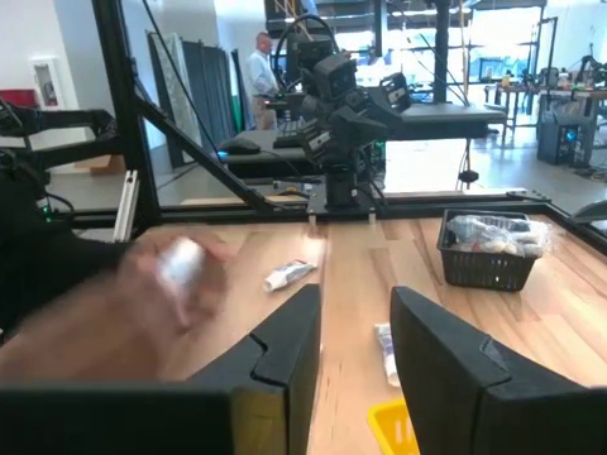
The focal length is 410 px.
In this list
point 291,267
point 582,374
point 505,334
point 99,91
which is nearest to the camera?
point 582,374

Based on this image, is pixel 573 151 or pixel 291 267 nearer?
pixel 291 267

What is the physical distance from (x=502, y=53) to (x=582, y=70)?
73.8cm

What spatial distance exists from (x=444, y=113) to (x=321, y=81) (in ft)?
2.169

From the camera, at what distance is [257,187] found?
104.6 cm

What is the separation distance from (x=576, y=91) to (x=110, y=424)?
15.341 feet

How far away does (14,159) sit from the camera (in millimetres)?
738

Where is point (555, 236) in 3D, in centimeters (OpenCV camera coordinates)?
(39.1, 1.5, 61.3)

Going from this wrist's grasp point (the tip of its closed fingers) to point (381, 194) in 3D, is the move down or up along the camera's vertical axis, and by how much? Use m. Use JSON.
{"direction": "up", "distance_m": 0.081}

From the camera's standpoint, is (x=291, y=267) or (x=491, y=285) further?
(x=291, y=267)

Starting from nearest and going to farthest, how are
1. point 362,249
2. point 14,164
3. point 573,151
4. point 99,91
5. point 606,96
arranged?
point 362,249 < point 14,164 < point 606,96 < point 573,151 < point 99,91

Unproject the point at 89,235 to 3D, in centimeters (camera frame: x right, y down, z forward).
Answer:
(-38.5, 1.5, 75.9)

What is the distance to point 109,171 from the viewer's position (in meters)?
4.493

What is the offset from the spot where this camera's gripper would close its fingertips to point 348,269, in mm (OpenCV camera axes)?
(46, 38, 449)

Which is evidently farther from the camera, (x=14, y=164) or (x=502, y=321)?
(x=14, y=164)

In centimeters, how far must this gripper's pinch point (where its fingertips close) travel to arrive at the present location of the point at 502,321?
37.2

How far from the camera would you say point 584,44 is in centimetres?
376.7

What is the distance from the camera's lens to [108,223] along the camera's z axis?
776 mm

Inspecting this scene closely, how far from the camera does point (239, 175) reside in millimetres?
1082

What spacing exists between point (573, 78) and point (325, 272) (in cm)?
438.7

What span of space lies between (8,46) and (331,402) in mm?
5319

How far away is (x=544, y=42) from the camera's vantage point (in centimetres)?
385.6

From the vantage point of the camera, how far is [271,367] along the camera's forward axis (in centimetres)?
6.2

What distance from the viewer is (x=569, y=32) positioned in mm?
3775

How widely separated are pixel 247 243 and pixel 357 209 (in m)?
0.207

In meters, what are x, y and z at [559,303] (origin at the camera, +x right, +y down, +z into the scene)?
(0.285, 0.085, 0.440)

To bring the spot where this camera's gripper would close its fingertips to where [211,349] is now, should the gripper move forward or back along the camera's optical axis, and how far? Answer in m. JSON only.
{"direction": "forward", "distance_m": 0.299}
